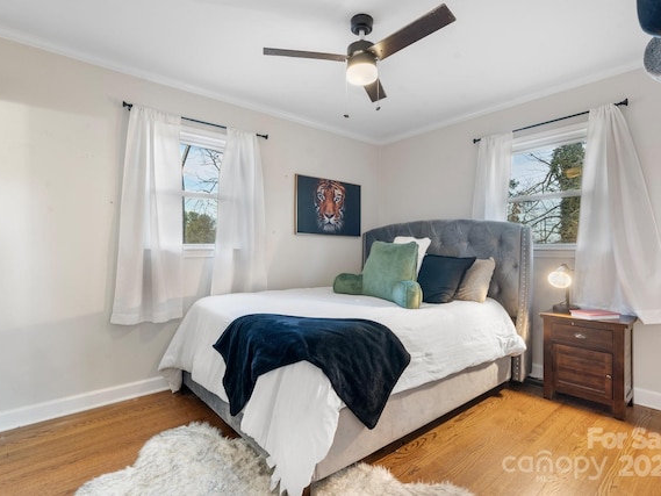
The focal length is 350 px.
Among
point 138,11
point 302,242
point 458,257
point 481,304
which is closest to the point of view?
point 138,11

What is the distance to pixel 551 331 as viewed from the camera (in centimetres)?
252

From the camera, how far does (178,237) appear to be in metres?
2.76

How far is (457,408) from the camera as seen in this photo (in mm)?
2379

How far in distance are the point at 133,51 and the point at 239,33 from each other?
822 mm

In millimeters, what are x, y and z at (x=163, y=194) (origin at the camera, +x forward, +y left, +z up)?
(2699, 1294, 414)

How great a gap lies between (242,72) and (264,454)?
258 centimetres

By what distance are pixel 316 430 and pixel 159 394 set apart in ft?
6.02

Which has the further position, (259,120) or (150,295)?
(259,120)

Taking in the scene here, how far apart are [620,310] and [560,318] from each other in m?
0.44

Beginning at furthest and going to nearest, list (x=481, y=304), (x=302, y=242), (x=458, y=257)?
(x=302, y=242), (x=458, y=257), (x=481, y=304)

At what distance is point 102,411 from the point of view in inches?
94.6

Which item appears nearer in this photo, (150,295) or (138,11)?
(138,11)

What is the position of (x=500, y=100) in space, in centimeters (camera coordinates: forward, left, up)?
(311, -154, 134)

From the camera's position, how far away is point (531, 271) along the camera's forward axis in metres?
2.73

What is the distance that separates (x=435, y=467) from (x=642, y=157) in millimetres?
2541

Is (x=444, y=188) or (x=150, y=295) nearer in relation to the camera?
(x=150, y=295)

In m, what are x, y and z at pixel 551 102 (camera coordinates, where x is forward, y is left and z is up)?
(2.91, -1.88, 1.23)

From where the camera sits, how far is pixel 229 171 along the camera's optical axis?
3054 mm

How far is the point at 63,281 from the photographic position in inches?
93.6

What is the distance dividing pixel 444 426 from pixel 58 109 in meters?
3.28

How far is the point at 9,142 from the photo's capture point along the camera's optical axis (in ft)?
7.25

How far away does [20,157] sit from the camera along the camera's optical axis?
224cm
